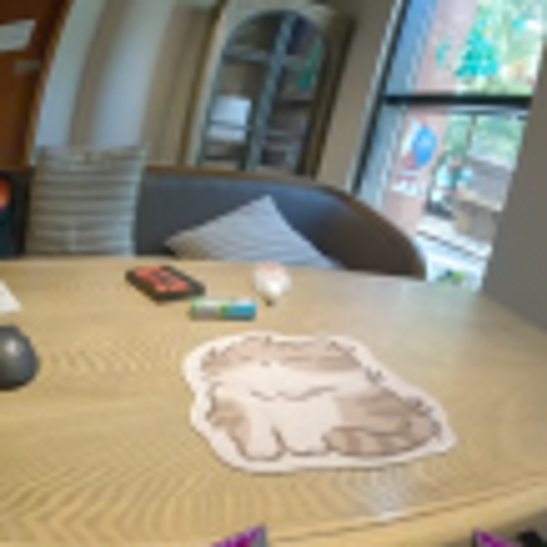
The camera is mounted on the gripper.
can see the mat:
Yes
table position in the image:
(x=112, y=474)
